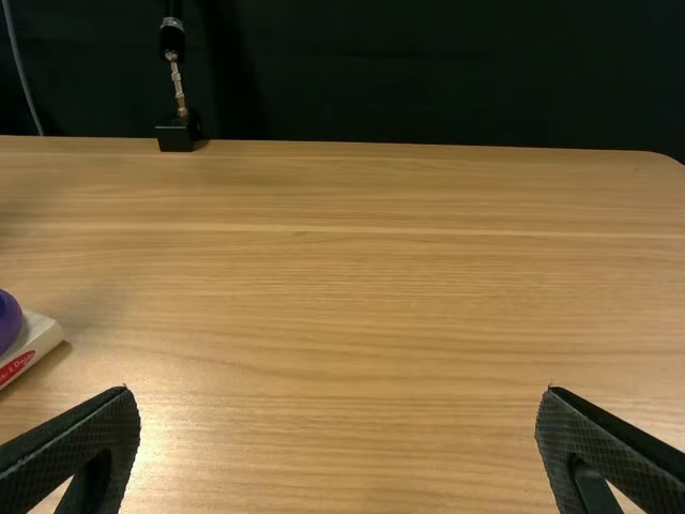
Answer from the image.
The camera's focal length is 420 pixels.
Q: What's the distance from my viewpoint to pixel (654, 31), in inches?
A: 23.7in.
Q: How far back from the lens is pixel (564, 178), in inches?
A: 20.7in.
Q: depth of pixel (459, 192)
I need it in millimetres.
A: 489mm.
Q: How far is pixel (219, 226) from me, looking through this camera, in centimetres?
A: 41.8cm.
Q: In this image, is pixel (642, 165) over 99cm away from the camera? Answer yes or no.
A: No.
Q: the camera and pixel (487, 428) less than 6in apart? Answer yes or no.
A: No.
